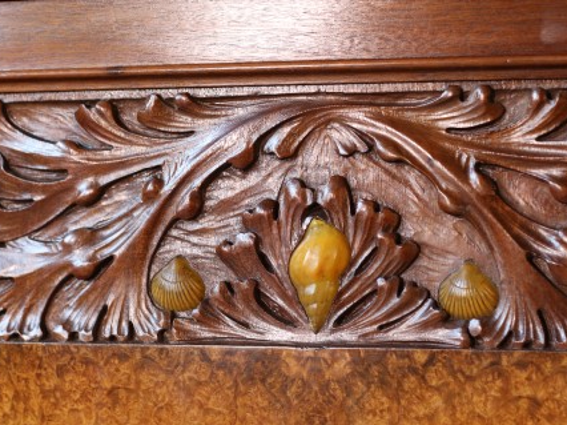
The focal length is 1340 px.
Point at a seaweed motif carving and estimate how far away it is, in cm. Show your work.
Position in the image: (357, 291)
Opposite edges: (176, 320), (458, 323)
Apparent size = √((458 − 176)² + (323 − 320)²) = 282 px
True size ≈ 13.3 cm
Depth = focal length × true size ÷ apparent size = 1340 × 13.3 ÷ 282 = 63.2 cm
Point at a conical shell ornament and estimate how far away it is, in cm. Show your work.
Position in the image: (318, 269)
Opposite edges: (313, 329), (325, 221)
Apparent size = √((325 − 313)² + (329 − 221)²) = 109 px
True size ≈ 5.1 cm
Depth = focal length × true size ÷ apparent size = 1340 × 5.1 ÷ 109 = 62.7 cm
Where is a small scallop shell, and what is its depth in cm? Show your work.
Position in the image: (467, 293)
Opposite edges: (439, 289), (498, 297)
Apparent size = √((498 − 439)² + (297 − 289)²) = 60 px
True size ≈ 2.7 cm
Depth = focal length × true size ÷ apparent size = 1340 × 2.7 ÷ 60 = 60.3 cm
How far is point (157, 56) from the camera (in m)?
0.623
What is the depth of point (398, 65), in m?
0.605
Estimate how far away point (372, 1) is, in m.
0.608
